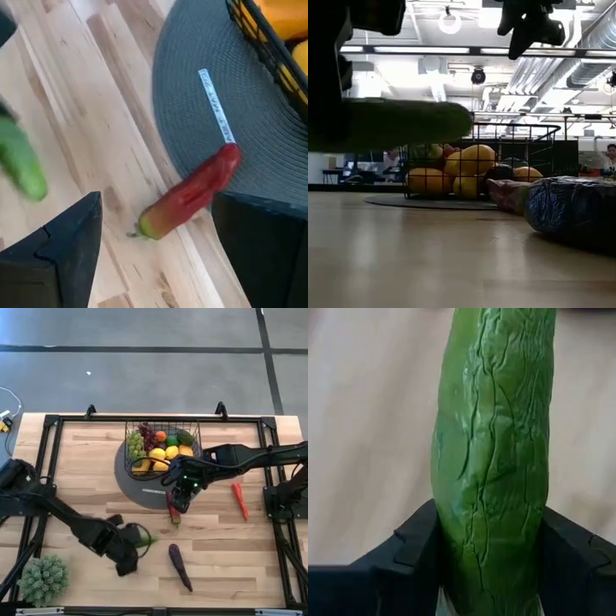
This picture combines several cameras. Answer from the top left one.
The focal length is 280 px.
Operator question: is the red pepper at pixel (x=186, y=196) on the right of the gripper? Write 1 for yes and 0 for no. 1
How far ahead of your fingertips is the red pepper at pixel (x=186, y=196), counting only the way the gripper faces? 150 millimetres.
